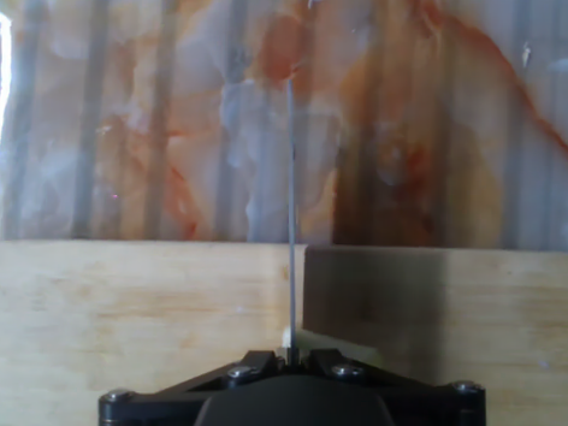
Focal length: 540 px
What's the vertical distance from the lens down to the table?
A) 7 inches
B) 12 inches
B

